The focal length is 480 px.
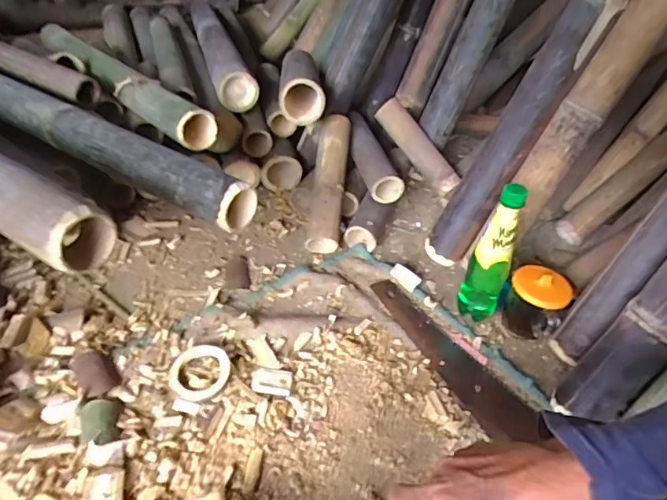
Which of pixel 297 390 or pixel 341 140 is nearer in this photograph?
pixel 297 390

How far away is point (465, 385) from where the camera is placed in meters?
0.618

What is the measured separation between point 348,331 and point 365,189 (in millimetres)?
300

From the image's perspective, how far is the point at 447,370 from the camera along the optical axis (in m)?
0.632

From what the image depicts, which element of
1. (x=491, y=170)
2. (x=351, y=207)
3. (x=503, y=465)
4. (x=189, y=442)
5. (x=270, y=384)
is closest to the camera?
(x=503, y=465)

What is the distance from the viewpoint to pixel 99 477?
47.8 cm

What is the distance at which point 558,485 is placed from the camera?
0.314m

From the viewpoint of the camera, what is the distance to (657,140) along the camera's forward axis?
0.854 m

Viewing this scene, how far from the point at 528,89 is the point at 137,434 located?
66.2 centimetres

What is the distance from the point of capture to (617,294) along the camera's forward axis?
607 millimetres

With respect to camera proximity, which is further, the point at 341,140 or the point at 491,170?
the point at 341,140

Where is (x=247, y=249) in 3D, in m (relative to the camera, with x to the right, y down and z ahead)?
(-0.144, -0.001, 0.796)

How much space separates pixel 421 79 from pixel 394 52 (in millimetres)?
120

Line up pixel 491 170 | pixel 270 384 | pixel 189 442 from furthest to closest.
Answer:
pixel 491 170 > pixel 270 384 > pixel 189 442

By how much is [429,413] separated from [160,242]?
0.490 m

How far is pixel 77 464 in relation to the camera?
0.493 metres

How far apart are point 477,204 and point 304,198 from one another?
12.05 inches

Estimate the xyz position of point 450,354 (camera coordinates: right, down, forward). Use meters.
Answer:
(0.160, 0.143, 0.656)

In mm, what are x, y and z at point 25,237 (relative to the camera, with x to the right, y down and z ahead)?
(-267, -11, 414)

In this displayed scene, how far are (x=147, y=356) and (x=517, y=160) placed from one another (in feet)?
1.907

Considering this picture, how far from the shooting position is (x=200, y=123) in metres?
0.682

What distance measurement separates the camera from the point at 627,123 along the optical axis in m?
0.874

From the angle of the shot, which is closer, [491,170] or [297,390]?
[297,390]
